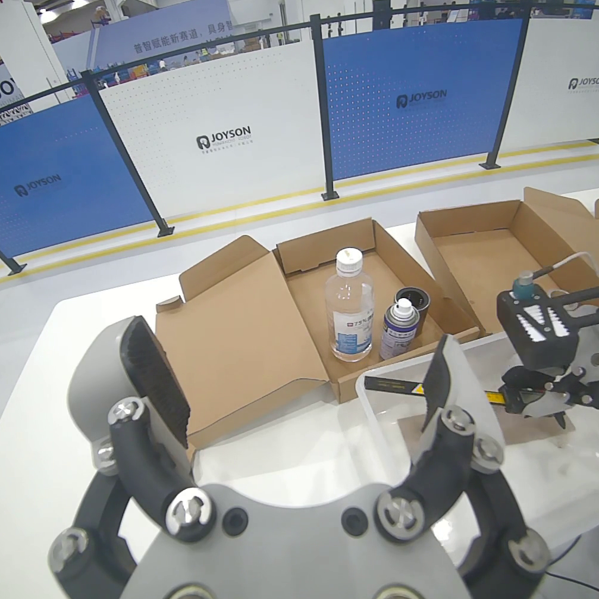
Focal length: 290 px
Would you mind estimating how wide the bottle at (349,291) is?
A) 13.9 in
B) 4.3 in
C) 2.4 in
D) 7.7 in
C
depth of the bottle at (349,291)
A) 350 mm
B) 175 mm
A
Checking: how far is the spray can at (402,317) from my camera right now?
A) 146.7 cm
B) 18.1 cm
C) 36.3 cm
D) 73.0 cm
C
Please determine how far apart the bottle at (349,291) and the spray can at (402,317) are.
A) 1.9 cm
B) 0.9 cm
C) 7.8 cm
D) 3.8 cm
C
